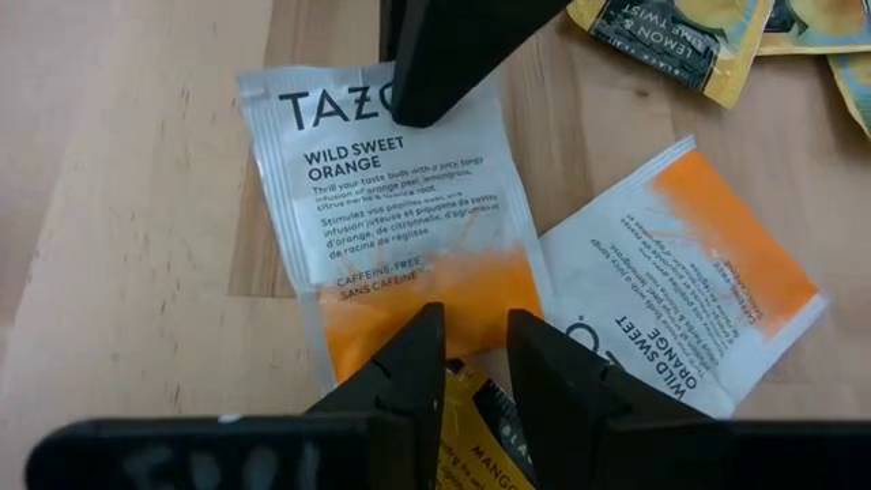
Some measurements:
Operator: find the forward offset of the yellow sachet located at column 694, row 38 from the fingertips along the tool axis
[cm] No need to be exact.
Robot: 6 cm
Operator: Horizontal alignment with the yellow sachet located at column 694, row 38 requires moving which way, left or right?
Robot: right
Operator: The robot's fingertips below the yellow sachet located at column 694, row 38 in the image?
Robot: yes
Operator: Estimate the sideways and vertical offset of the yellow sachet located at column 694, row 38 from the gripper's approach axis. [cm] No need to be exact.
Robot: right 7 cm; up 7 cm
